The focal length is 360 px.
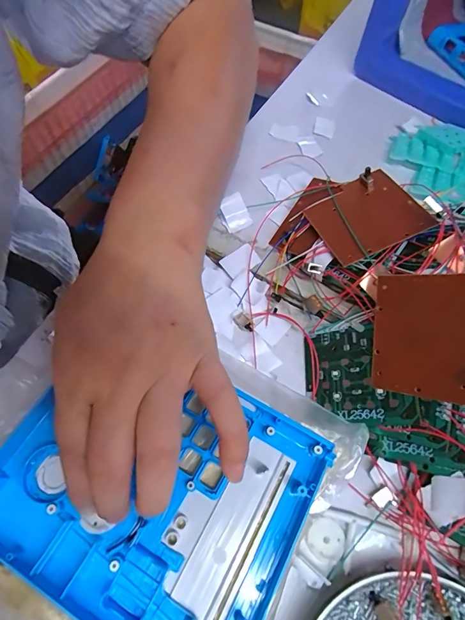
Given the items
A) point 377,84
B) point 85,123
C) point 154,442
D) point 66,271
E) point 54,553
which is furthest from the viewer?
point 85,123

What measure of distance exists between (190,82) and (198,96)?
1.0 cm

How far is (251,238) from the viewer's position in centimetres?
30.8

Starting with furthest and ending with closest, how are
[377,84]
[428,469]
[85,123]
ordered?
1. [85,123]
2. [377,84]
3. [428,469]

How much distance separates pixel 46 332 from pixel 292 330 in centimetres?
19.1

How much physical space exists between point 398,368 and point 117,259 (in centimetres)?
17.8

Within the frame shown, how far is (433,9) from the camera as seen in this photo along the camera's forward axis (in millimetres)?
465

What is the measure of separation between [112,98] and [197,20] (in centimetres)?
88.6

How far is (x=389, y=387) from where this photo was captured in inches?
9.05

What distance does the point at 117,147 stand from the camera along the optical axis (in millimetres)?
1073

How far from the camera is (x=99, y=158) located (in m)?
1.018

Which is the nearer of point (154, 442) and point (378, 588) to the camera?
point (154, 442)

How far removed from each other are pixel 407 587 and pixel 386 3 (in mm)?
485

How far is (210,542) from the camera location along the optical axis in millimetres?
199

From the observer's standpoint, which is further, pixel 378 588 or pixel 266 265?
pixel 266 265

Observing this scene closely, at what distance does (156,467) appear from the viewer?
0.162m

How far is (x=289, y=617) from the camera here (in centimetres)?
20.7

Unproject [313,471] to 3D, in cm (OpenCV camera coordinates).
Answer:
(4.8, 9.4, 21.2)

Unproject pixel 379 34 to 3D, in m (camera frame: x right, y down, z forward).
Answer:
(0.159, -0.298, 0.393)

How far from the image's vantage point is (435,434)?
210 millimetres

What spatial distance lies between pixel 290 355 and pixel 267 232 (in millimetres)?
109

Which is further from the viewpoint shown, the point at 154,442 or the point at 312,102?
the point at 312,102

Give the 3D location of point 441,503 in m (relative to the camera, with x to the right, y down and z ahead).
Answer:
(0.122, 0.114, 0.213)
